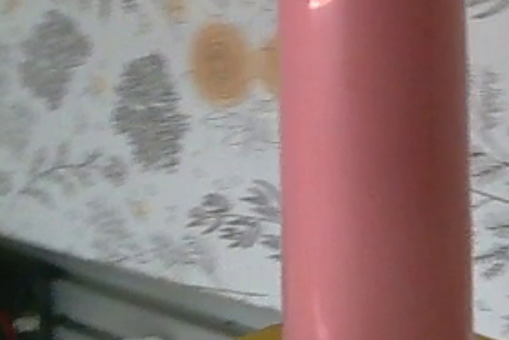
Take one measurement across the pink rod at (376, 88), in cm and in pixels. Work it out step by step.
Physical span ≈ 1.3 cm
Opposite edges: (281, 90), (463, 87)
Span in pixels = √((463 − 281)² + (90 − 87)²) = 182 px
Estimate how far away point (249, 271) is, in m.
0.336
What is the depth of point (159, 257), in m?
0.375
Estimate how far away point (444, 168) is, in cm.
4.8
